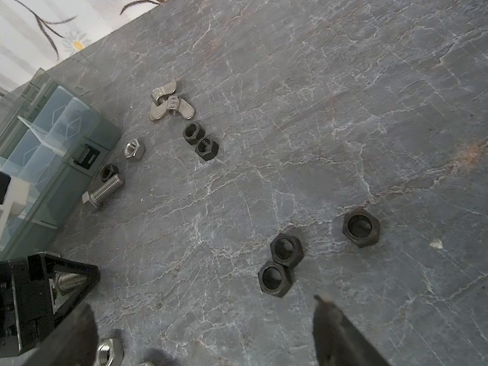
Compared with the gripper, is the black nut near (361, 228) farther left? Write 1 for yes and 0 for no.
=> 0
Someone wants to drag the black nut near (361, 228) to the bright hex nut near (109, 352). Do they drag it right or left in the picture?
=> left
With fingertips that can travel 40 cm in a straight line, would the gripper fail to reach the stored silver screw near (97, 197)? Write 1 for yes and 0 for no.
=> 0
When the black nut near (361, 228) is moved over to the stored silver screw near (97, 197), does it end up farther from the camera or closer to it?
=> farther
